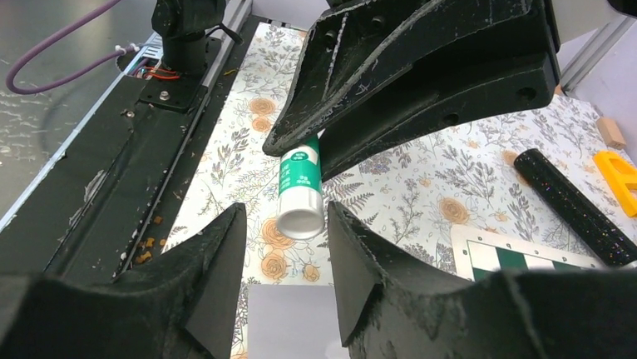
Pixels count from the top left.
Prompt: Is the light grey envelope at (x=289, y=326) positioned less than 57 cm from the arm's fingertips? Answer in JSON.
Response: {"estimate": true}

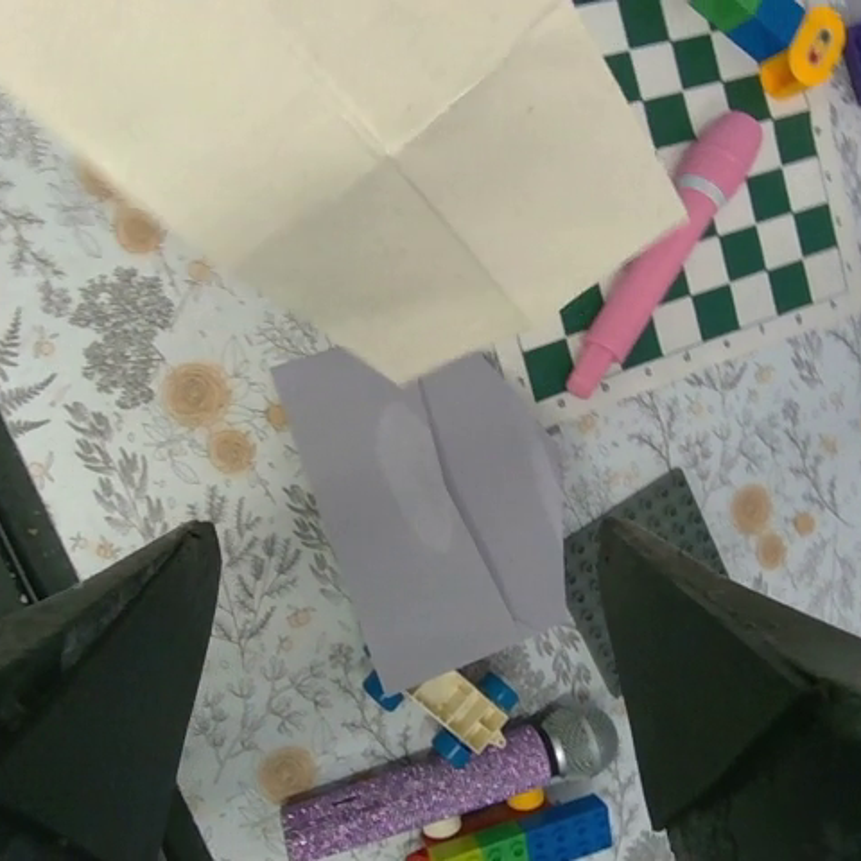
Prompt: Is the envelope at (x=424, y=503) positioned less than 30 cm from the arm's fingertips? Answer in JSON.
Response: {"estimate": false}

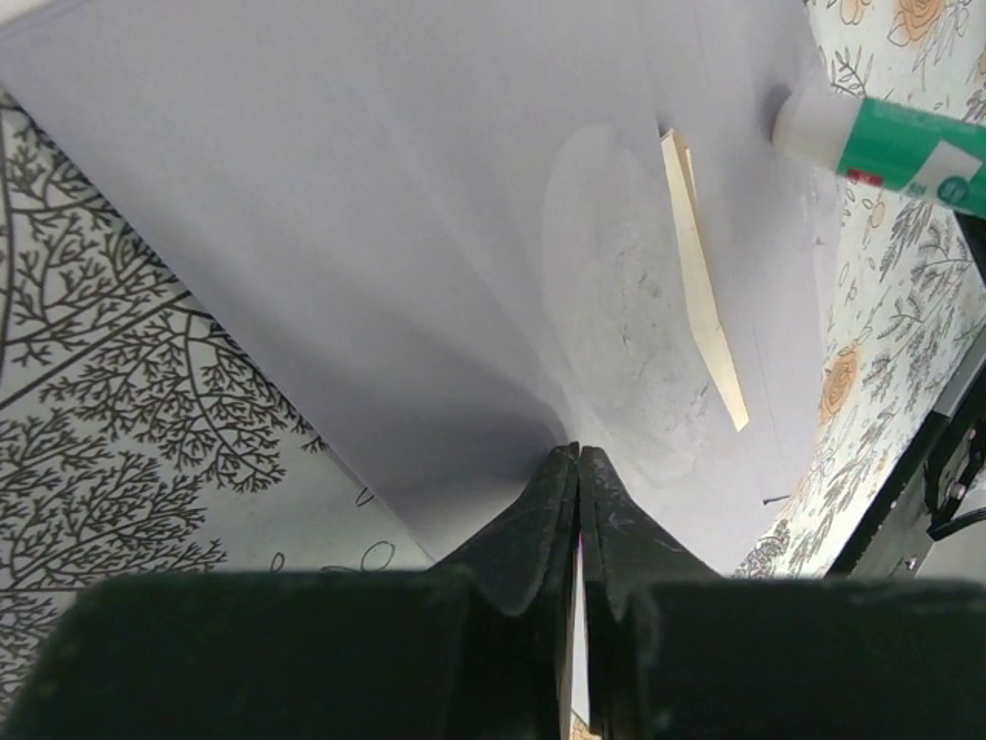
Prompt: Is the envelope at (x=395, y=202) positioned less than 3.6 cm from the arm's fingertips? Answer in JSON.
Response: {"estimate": false}

